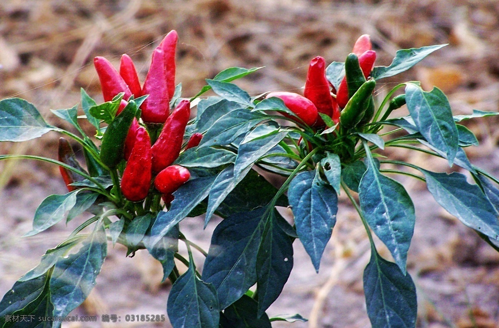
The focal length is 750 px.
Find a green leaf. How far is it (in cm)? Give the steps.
Location: (387, 210)
Edges: (364, 143), (406, 272)
Size in pixels = √((406 − 364)² + (272 − 143)²) = 136 px
Physical size ≈ 6.9 cm
Depth = focal length × physical size / size in pixels = 750 × 6.9 / 136 = 38.1 cm
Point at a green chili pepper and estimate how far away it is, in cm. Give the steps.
Location: (117, 136)
Edges: (105, 164), (132, 100)
Size in pixels = √((132 − 105)² + (164 − 100)²) = 69 px
Physical size ≈ 3.8 cm
Depth = focal length × physical size / size in pixels = 750 × 3.8 / 69 = 41.3 cm
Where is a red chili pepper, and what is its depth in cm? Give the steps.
Location: (156, 90)
Edges: (155, 122), (158, 47)
Size in pixels = √((158 − 155)² + (122 − 47)²) = 75 px
Physical size ≈ 4.5 cm
Depth = focal length × physical size / size in pixels = 750 × 4.5 / 75 = 45.0 cm
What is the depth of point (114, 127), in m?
0.404
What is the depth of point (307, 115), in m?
0.423
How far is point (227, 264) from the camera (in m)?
0.415
